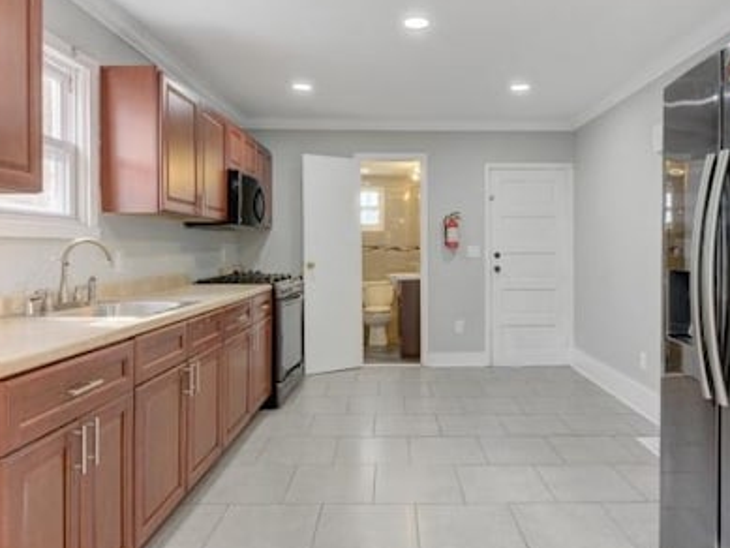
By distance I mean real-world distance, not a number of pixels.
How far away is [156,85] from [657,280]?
3377 mm

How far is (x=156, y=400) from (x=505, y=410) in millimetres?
2656

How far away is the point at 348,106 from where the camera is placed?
4.84 metres

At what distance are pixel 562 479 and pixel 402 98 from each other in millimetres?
3171

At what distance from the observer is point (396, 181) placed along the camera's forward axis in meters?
7.23

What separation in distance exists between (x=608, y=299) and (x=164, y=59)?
3.88 meters

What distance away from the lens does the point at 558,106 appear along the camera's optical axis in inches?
189

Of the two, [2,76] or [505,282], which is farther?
[505,282]

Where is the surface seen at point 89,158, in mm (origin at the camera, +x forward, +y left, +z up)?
(2933, 1434, 607)

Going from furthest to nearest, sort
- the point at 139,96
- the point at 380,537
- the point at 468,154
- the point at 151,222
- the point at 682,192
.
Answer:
the point at 468,154 > the point at 151,222 > the point at 139,96 > the point at 380,537 > the point at 682,192

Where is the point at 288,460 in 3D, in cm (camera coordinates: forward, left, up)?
(318, 43, -105)

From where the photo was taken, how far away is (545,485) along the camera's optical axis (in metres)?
2.79

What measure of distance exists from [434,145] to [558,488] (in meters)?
3.60

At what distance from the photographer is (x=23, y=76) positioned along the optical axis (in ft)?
6.27

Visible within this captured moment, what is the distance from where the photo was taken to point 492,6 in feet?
9.18

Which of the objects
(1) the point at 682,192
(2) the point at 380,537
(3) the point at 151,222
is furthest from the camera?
(3) the point at 151,222

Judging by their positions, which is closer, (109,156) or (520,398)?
(109,156)

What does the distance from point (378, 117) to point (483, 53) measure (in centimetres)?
184

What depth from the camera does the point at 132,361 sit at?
202cm

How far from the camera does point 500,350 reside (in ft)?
18.2

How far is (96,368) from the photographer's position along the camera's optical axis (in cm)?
178

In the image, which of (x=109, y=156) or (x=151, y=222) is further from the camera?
(x=151, y=222)

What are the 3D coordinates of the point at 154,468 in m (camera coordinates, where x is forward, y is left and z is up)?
(2.25, 0.82, -0.76)
